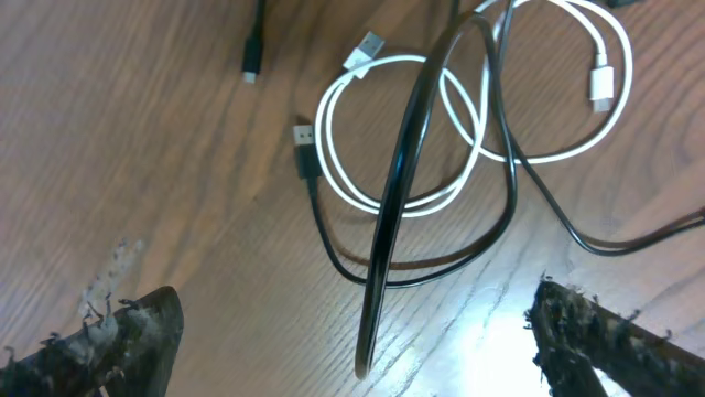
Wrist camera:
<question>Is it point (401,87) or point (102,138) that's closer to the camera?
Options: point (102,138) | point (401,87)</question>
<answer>point (401,87)</answer>
